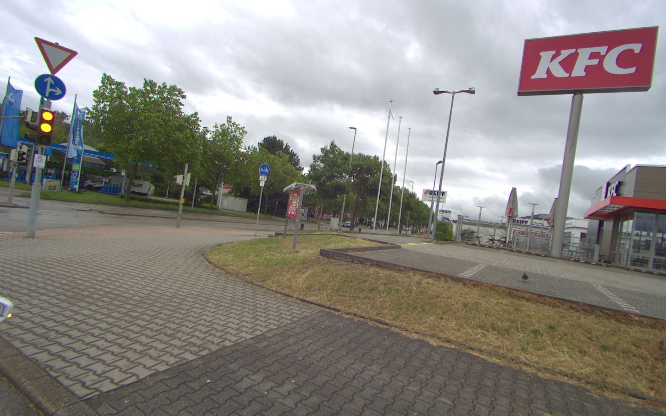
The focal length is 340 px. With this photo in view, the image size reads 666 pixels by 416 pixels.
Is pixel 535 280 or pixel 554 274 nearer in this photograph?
pixel 535 280

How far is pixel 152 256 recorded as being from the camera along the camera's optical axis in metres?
7.64

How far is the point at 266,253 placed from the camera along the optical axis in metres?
8.14

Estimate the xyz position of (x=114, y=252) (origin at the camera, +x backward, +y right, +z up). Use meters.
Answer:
(-7.68, -4.93, -0.75)

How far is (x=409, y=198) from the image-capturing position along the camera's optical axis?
6054cm

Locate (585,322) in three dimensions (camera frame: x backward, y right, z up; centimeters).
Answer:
(-454, 333, -134)

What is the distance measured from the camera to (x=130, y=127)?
33.3m

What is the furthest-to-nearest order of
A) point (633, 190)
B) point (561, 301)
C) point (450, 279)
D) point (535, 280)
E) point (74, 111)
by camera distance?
point (74, 111), point (633, 190), point (535, 280), point (450, 279), point (561, 301)

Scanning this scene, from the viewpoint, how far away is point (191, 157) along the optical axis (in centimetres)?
3651

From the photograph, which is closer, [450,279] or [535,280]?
[450,279]

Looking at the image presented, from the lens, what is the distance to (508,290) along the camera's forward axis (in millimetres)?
5219

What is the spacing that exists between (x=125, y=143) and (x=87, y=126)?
3382 mm

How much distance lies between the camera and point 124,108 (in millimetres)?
33868

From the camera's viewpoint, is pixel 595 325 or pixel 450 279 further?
pixel 450 279

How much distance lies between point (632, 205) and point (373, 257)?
16980 mm

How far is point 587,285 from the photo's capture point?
7.96 meters

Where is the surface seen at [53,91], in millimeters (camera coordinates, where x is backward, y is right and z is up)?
(-8308, -6821, 2950)

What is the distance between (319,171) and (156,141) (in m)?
15.4

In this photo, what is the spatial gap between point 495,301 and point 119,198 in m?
45.1

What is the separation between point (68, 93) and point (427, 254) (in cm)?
1041

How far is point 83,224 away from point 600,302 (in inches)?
650

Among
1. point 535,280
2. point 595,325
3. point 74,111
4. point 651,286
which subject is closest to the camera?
point 595,325

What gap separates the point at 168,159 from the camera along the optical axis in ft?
108
